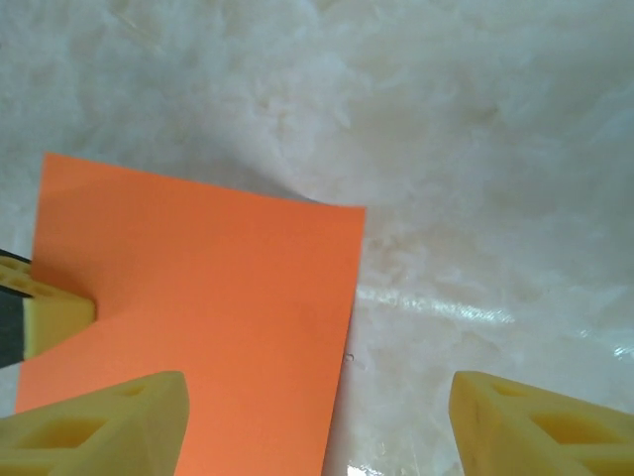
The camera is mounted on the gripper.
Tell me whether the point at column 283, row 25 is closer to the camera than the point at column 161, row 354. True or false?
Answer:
False.
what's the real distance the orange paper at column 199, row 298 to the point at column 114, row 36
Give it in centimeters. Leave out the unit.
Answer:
32.6
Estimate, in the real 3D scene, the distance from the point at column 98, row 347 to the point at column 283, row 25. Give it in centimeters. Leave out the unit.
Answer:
25.2
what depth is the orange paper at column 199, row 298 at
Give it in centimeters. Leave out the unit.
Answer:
22.7
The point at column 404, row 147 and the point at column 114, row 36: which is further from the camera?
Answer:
point at column 114, row 36
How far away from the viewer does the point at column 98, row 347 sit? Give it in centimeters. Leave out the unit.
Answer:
22.3
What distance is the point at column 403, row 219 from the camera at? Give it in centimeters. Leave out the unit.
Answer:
22.2
